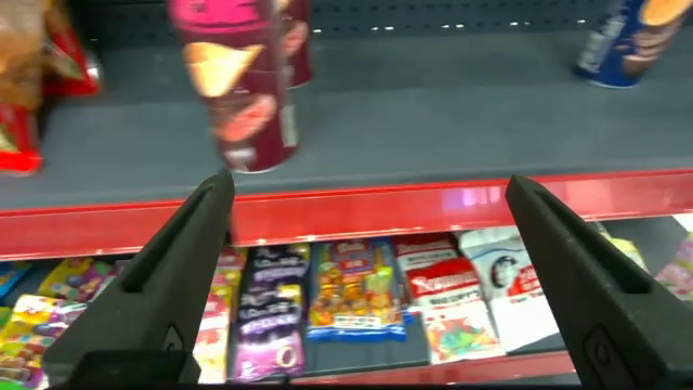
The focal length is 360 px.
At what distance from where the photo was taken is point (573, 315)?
91mm

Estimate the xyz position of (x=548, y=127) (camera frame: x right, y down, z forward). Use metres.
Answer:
(0.188, -0.068, 0.330)

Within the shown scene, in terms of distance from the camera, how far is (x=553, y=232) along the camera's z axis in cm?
10.0

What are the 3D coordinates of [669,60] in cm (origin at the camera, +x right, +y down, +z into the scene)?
(39.8, -17.3, 43.6)

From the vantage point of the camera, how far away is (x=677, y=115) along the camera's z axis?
34.3cm

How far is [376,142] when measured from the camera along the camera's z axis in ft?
1.031

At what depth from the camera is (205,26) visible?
0.688ft

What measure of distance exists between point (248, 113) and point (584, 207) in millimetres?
277

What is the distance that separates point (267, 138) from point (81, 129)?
0.207m

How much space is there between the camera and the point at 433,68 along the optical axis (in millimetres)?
423

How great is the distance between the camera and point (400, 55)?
45.0 cm

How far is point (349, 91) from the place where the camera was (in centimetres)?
38.2

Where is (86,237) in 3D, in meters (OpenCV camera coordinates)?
(-0.207, 0.030, 0.281)

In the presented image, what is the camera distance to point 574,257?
0.090 metres

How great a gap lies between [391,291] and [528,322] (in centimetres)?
24.1

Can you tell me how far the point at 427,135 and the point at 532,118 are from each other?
0.110 metres

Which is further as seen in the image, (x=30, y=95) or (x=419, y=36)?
(x=419, y=36)

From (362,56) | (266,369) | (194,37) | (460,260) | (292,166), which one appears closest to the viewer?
(194,37)

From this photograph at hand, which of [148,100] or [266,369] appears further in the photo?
[266,369]

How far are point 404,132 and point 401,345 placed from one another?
1.353ft

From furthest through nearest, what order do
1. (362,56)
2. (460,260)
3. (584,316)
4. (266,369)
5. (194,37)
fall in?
(460,260) → (266,369) → (362,56) → (194,37) → (584,316)

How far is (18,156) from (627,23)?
1.877 feet

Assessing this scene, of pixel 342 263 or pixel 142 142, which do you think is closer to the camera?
pixel 142 142
